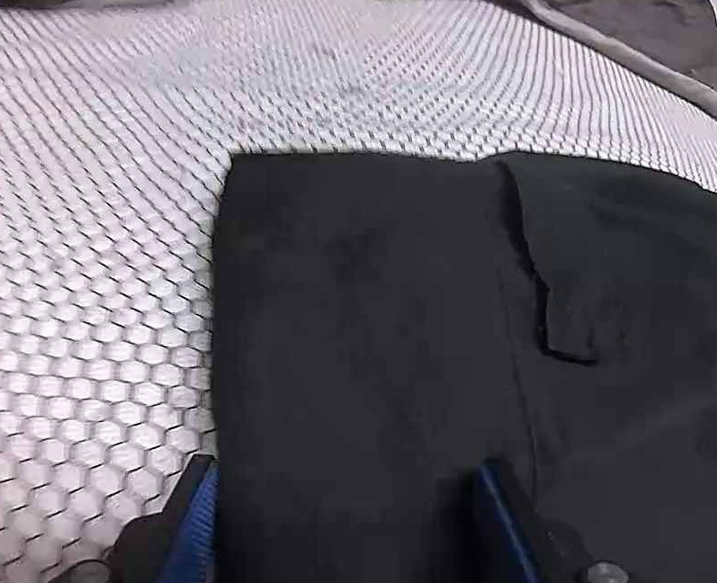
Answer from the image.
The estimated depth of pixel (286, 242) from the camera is 18.9 centimetres.
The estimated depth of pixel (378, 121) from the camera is 33.6 centimetres.
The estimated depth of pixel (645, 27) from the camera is 62.6 centimetres.
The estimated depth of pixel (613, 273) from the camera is 21.5 centimetres.
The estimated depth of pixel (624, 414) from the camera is 17.0 centimetres.
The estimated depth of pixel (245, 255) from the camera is 18.4 centimetres.
